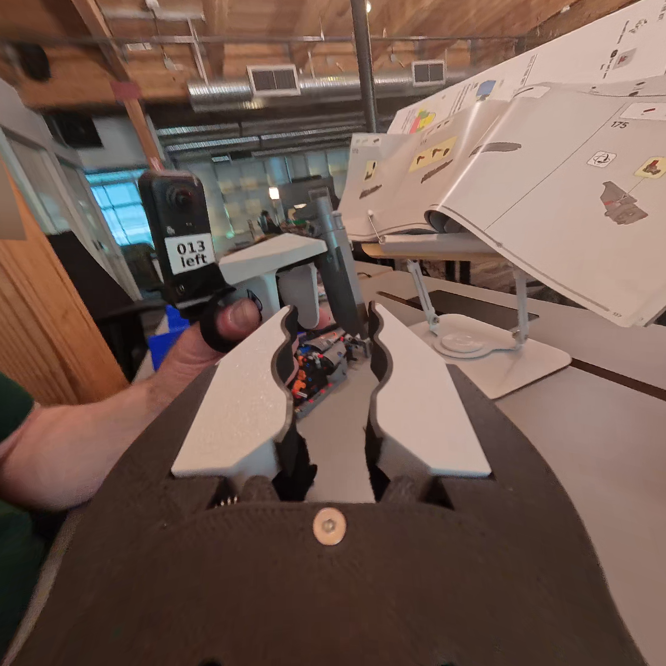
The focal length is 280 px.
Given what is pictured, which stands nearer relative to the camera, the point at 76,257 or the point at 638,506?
the point at 638,506

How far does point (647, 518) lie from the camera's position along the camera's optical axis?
19.5 centimetres

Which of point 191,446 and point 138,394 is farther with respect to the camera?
point 138,394

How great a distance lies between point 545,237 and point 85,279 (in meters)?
1.485

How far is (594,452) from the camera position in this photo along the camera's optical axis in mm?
245

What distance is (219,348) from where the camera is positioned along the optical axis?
18.1 cm

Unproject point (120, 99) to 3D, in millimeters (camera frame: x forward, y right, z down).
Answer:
(3871, -2948, -3241)

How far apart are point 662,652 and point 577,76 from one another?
492 millimetres

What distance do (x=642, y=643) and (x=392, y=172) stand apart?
21.20 inches

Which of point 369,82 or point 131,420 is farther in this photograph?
point 369,82

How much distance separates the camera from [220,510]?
0.168ft

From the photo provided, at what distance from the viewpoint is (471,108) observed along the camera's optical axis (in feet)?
1.235

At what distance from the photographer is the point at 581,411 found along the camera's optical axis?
11.29 inches

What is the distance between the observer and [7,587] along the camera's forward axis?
20.5 centimetres

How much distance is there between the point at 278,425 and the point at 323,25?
5.245 metres

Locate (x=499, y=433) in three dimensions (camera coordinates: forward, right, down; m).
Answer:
(0.071, 0.042, 0.025)

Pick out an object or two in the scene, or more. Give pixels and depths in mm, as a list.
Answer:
- white stand [504, 353]: 396 mm
- open instruction booklet [540, 173]: 275 mm
- partly built grey lego model [321, 364]: 403 mm

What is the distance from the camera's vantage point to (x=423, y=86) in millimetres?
4779
